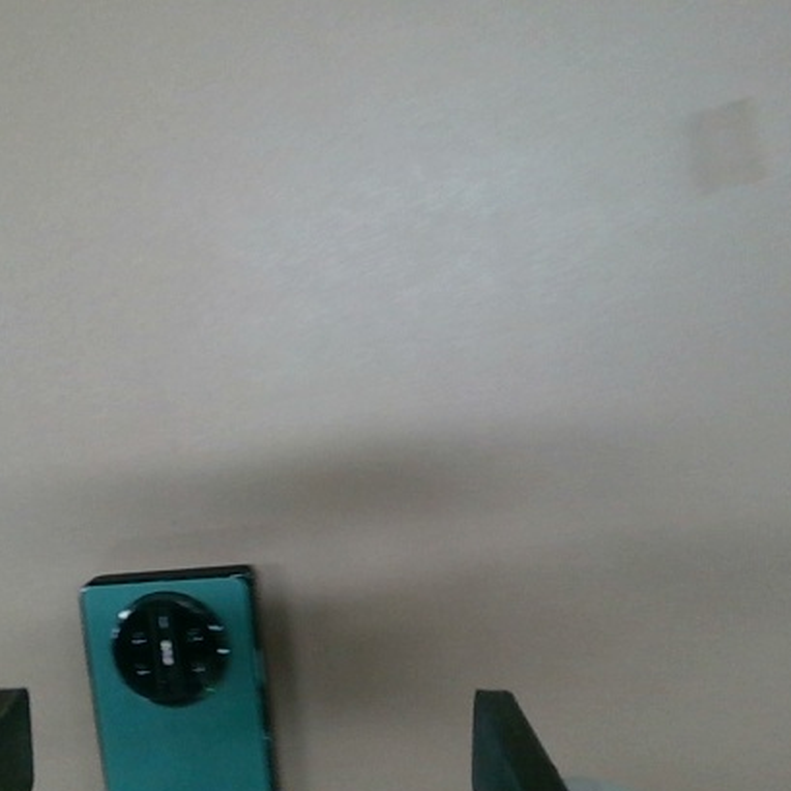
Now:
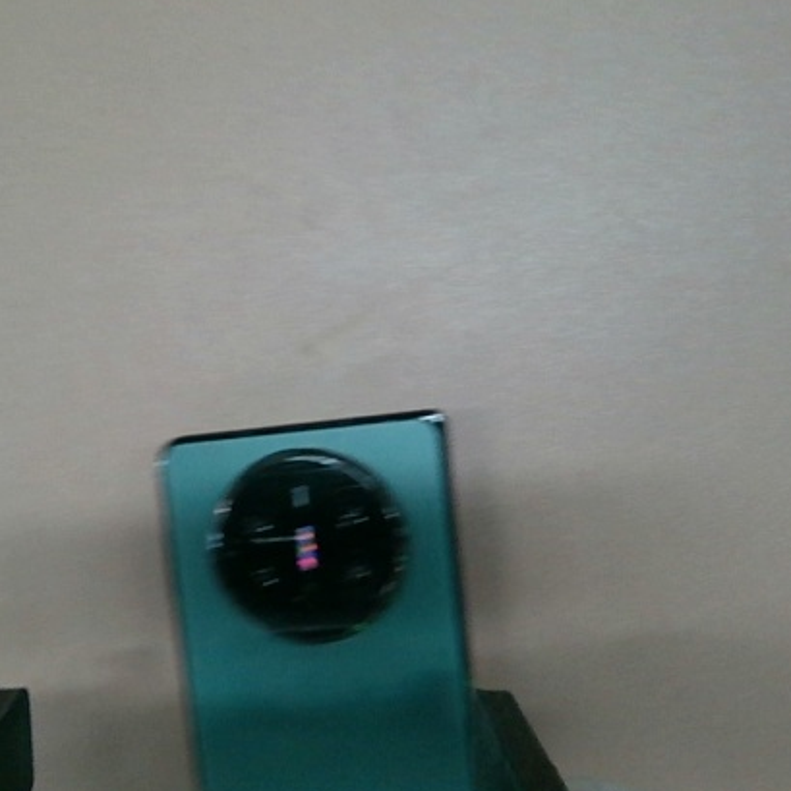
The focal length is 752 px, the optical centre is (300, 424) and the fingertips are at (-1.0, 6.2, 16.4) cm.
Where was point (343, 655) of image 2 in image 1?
[191, 717]
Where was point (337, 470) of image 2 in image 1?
[185, 607]
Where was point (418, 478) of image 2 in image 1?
[234, 612]
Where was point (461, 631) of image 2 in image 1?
[262, 702]
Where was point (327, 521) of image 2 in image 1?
[179, 638]
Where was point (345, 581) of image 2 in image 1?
[190, 672]
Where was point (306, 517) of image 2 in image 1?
[167, 635]
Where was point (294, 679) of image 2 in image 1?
[162, 731]
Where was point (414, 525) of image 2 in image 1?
[232, 641]
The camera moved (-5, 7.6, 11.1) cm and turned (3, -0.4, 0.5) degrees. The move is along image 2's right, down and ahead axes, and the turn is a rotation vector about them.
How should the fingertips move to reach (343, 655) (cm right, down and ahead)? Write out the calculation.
Same point in image 1: (191, 717)
Lens distortion: small
With the camera's turn undone = (191, 717) rotated by (-3, 0.4, -0.5) degrees = (197, 764)
Parallax in x = 197 - 343 = -146 px
Pixels from centre = 197 - 300 = -103 px
Depth = (focal length · move right - pixels from centre · move ahead) / parallax = (752 · (-5) - (-103) · 11.1) / (-146) = (-3760 - (-1143.3)) / (-146) = -2616.7 / (-146) = 17.9 cm
Right of the camera = (x - centre x) · depth / focal length = (343 - 300) · 17.9 / 752 = 1.0 cm
Down from the camera = (y - centre y) · depth / focal length = (655 - 424) · 17.9 / 752 = 5.5 cm
From the fingertips = (right, down, depth) - fingertips = (1.0, 5.5, 17.9) - (-1.0, 6.2, 16.4) = (2.0, -0.7, 1.5) cm
Between the fingers? no
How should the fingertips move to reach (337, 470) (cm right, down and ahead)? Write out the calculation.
Same point in image 1: (185, 607)
Lens distortion: small
With the camera's turn undone = (185, 607) rotated by (-3, 0.4, -0.5) degrees = (191, 650)
Parallax in y = 650 - 470 = 180 px
Pixels from centre = 650 - 424 = 226 px
Depth = (focal length · move down - pixels from centre · move ahead) / parallax = (752 · 7.6 - 226 · 11.1) / 180 = (5715.2 - 2508.6) / 180 = 3206.6 / 180 = 17.8 cm
Right of the camera = (x - centre x) · depth / focal length = (337 - 300) · 17.8 / 752 = 0.9 cm
Down from the camera = (y - centre y) · depth / focal length = (470 - 424) · 17.8 / 752 = 1.1 cm
From the fingertips = (right, down, depth) - fingertips = (0.9, 1.1, 17.8) - (-1.0, 6.2, 16.4) = (1.9, -5.1, 1.4) cm
Between the fingers? no
